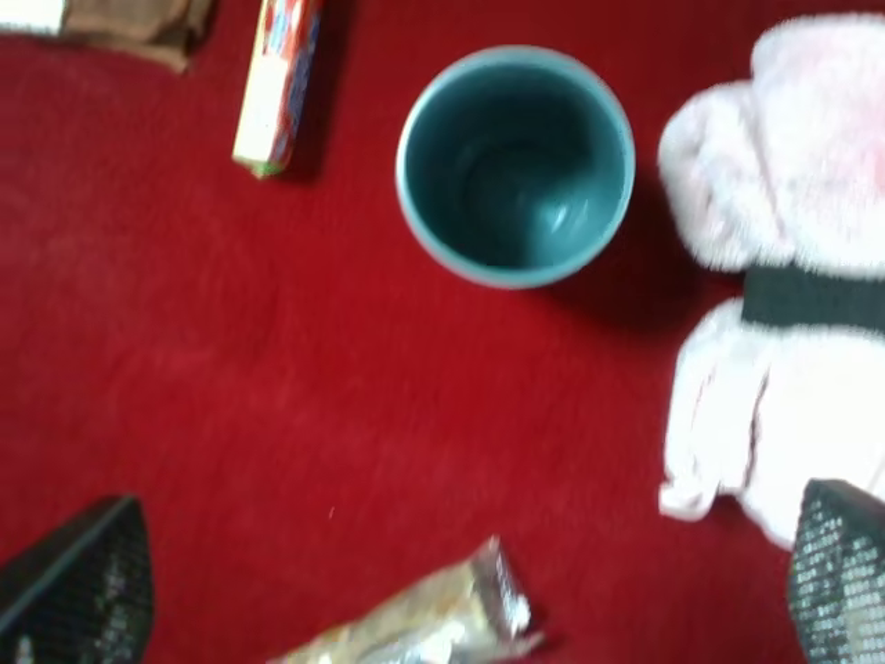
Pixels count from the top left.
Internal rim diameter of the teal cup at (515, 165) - 6.6 cm
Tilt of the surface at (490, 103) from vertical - 5 deg
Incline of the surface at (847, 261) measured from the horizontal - 43 deg
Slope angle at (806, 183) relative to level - 46 deg
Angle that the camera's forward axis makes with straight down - 7 deg
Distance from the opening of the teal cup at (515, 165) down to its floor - 11.4 cm
